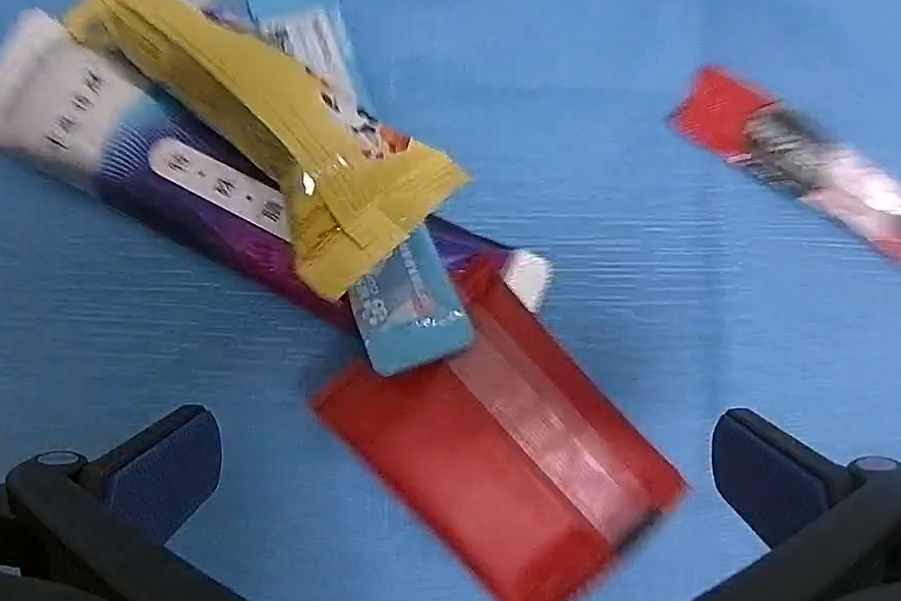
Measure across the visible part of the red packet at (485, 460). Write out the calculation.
Physical size ≈ 5.1 cm
Edge pixels: (420, 518), (584, 374)
Apparent size = sqrt((584 - 420)^2 + (518 - 374)^2) = 218 px
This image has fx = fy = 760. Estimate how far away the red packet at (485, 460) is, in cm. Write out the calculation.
Depth = focal length * physical size / apparent size = 760 * 5.1 / 218 = 17.8 cm
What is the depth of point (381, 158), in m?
0.152
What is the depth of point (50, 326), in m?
0.166
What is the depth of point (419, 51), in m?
0.193
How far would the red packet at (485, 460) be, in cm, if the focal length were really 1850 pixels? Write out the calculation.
Depth = focal length * physical size / apparent size = 1850 * 5.1 / 218 = 43.3 cm
